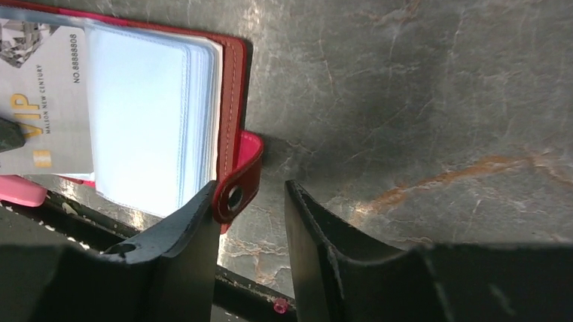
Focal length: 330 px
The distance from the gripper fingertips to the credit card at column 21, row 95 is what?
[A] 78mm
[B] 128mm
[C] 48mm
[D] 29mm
B
